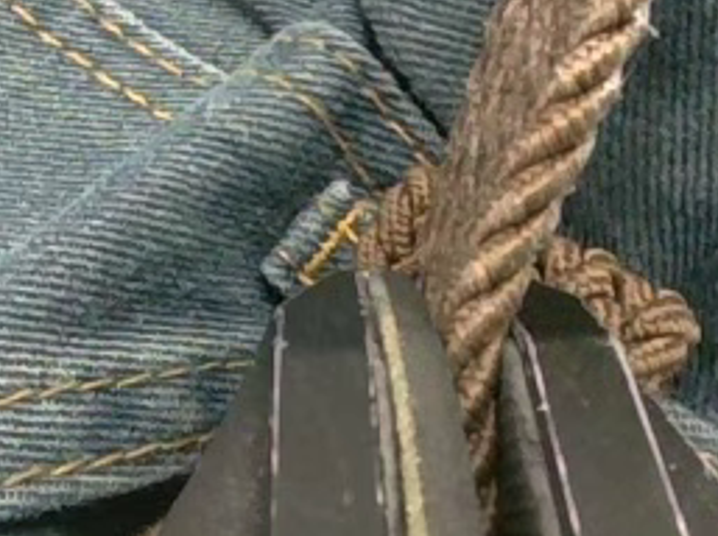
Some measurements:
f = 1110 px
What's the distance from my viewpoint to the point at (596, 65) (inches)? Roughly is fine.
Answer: approximately 3 in
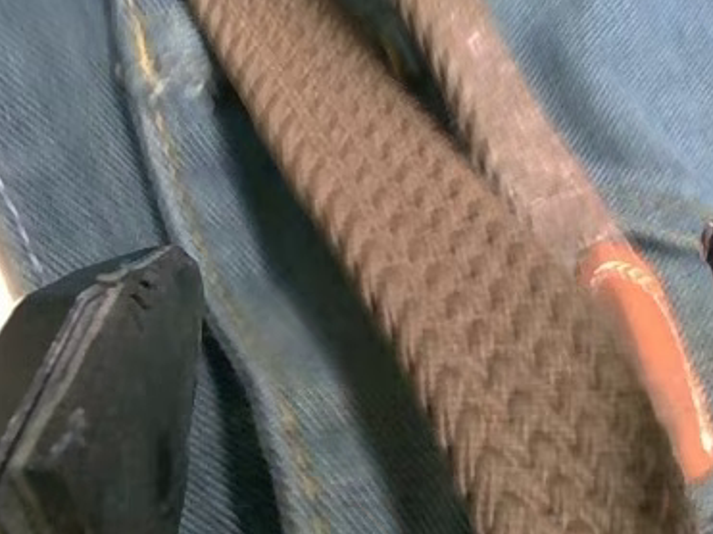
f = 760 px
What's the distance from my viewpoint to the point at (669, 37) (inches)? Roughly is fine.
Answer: approximately 6 in
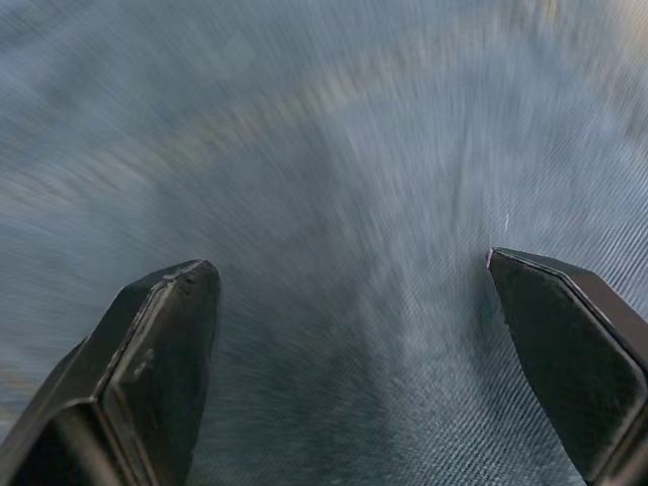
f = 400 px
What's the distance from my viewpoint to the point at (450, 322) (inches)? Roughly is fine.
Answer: approximately 4 in
